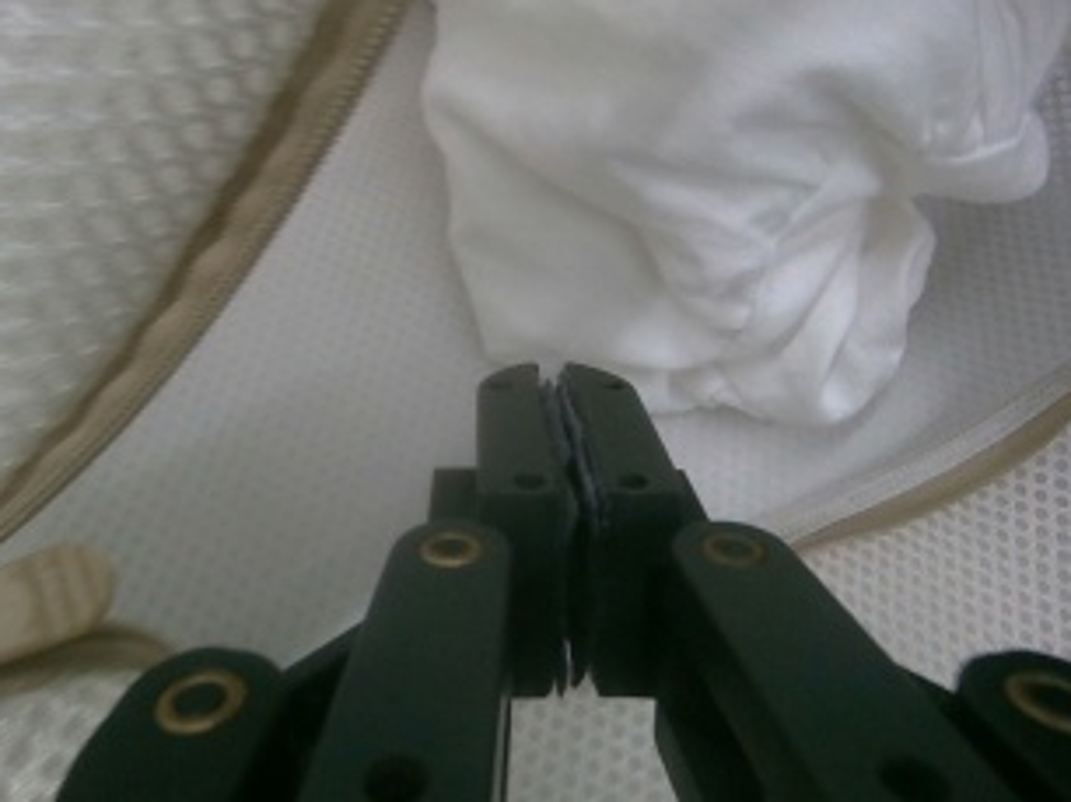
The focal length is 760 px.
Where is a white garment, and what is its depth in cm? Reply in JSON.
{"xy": [764, 173], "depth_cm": 13.1}
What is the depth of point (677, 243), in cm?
13.9
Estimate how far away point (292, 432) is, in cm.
16.2
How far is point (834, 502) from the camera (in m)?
0.168
